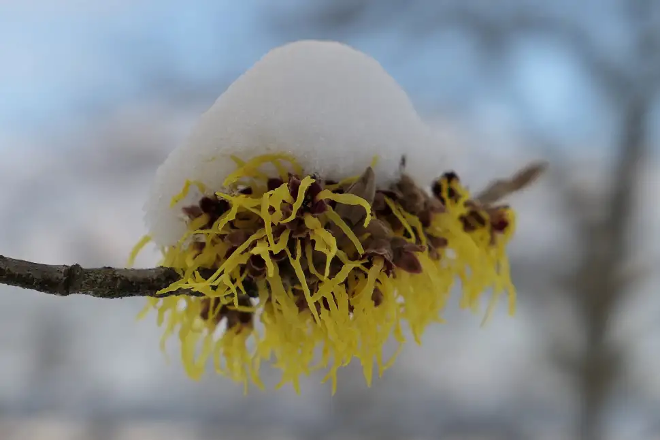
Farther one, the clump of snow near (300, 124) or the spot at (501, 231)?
The spot at (501, 231), it's more distant.

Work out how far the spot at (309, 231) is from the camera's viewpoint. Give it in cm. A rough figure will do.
8 centimetres.

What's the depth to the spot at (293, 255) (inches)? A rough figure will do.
Maybe 3 inches.

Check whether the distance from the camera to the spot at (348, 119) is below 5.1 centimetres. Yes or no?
no

